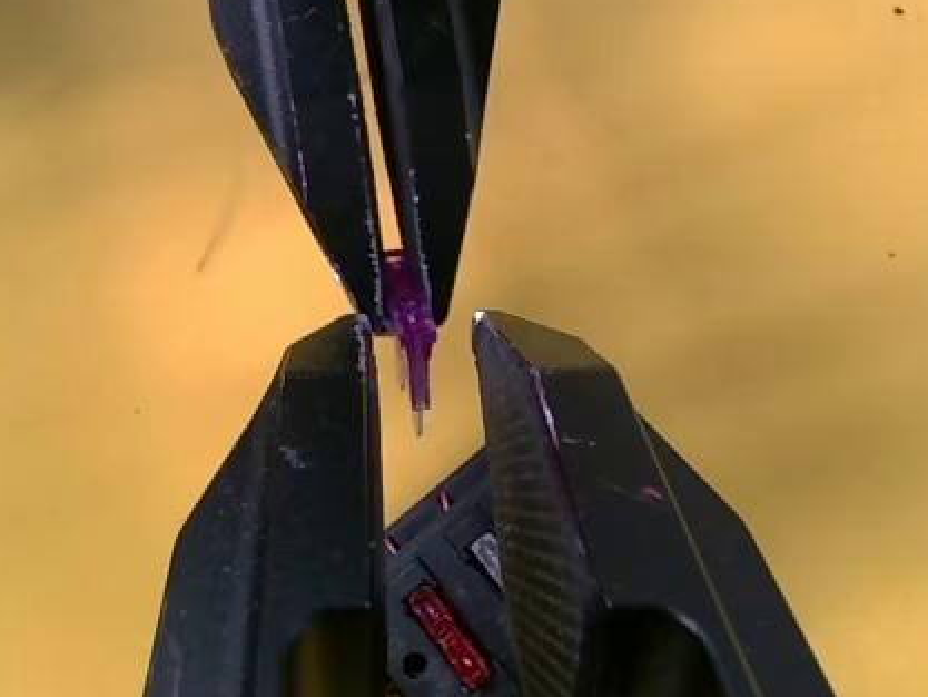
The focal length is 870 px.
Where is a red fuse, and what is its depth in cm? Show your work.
Location: (448, 635)
Opposite edges: (416, 590), (487, 685)
Size in pixels = √((487 − 416)² + (685 − 590)²) = 119 px
Real size ≈ 2.0 cm
Distance = focal length × real size / size in pixels = 870 × 2.0 / 119 = 14.6 cm
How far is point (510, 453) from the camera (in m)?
0.085
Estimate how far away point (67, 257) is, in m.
0.232
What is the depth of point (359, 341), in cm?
9.0
